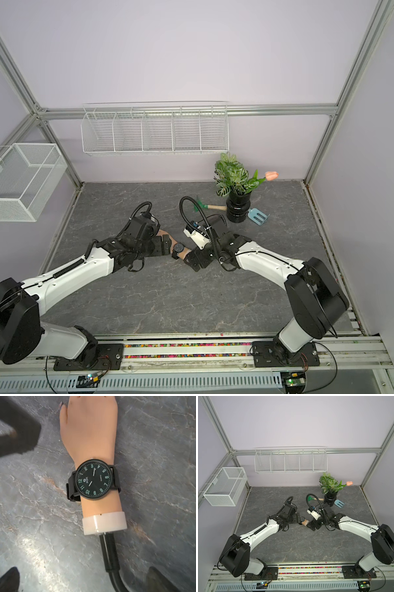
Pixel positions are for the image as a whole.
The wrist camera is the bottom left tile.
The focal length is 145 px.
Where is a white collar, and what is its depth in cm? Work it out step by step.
Pixel: (105, 522)
Edges: (83, 527), (125, 519)
Apparent size = √((125 − 83)² + (527 − 519)²) = 43 px
True size ≈ 4.4 cm
Distance = focal length × true size ÷ apparent size = 145 × 4.4 ÷ 43 = 14.8 cm
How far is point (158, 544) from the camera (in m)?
0.168
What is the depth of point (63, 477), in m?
0.214
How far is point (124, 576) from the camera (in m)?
0.168
